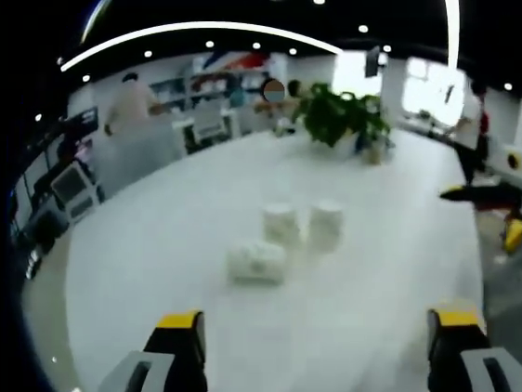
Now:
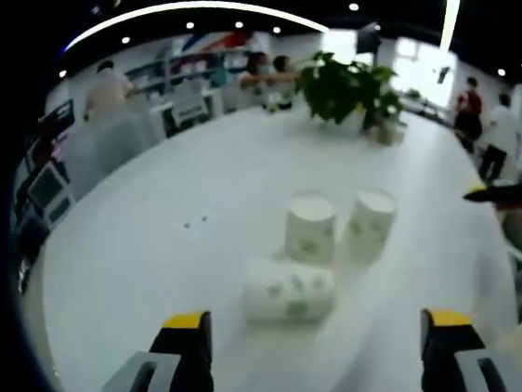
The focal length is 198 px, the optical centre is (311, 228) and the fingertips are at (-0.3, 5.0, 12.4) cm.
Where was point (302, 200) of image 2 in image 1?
[280, 203]
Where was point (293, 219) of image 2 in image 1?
[266, 214]
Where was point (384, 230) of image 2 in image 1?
[333, 225]
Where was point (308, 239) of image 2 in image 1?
[276, 227]
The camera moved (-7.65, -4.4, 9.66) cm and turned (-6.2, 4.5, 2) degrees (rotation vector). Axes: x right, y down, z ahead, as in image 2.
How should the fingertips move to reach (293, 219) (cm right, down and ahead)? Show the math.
In image 1: (266, 214)
Lens distortion: small
With the camera's turn undone = (266, 214) rotated by (6.2, -4.5, -2) degrees = (248, 194)
Shift in x = 248 - 293 = -45 px
Pixels from centre = 248 - 311 = -63 px
Depth = (focal length · move right - pixels from centre · move ahead) / shift = (198 · (-7.65) - (-63) · 9.66) / (-45) = (-1514.7 - (-608.58)) / (-45) = -906.12 / (-45) = 20.1 cm
Right of the camera = (x - centre x) · depth / focal length = (293 - 311) · 20.1 / 198 = -1.8 cm
Down from the camera = (y - centre y) · depth / focal length = (219 - 228) · 20.1 / 198 = -0.9 cm
Offset = (right, down, depth) - fingertips = (-1.8, -0.9, 20.1) - (-0.3, 5.0, 12.4) = (-1.5, -5.9, 7.7) cm
Between the fingers? no
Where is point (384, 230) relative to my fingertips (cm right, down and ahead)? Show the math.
In image 1: (333, 225)
Lens distortion: small
With the camera's turn undone = (333, 225) rotated by (6.2, -4.5, -2) degrees = (317, 203)
Shift in x = 317 - 384 = -67 px
Pixels from centre = 317 - 311 = 6 px
Depth = (focal length · move right - pixels from centre · move ahead) / shift = (198 · (-7.65) - 6 · 9.66) / (-67) = (-1514.7 - 57.96) / (-67) = -1572.66 / (-67) = 23.5 cm
Right of the camera ≈ 9.0 cm
Down from the camera ≈ 0.3 cm
Offset = (right, down, depth) - fingertips = (9.0, 0.3, 23.5) - (-0.3, 5.0, 12.4) = (9.3, -4.7, 11.1) cm
Between the fingers? no
